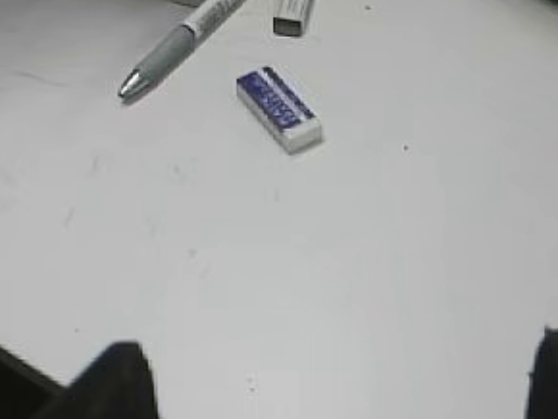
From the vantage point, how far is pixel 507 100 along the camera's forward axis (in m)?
0.461

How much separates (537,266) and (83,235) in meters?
0.196

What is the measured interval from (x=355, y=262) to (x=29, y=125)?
16.9cm

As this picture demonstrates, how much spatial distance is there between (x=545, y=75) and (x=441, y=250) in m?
0.127

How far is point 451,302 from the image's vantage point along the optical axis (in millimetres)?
388

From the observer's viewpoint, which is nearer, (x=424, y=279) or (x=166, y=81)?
(x=424, y=279)

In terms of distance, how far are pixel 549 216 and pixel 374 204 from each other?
79 mm

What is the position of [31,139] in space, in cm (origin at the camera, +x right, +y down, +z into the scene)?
(-11.4, -3.2, 44.9)

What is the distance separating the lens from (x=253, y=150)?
17.43 inches

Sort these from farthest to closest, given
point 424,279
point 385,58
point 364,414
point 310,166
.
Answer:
point 385,58 → point 310,166 → point 424,279 → point 364,414

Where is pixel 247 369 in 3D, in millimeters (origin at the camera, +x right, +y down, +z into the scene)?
(-12, 63, 371)

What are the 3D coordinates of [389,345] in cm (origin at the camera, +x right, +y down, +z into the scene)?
(4.4, 5.5, 37.7)

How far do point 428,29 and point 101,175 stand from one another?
188 millimetres

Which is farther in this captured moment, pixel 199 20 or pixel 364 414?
pixel 199 20

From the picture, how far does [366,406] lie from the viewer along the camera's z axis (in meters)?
0.360

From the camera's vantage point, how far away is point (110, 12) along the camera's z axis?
0.503 meters

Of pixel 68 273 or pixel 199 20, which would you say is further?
pixel 199 20

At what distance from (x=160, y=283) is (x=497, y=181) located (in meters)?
0.159

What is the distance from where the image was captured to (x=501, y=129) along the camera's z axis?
0.449m

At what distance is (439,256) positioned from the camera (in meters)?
0.403

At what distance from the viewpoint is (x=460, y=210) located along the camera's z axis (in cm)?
41.8

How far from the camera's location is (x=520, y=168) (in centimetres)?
43.4

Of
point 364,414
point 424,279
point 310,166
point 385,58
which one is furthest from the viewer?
point 385,58
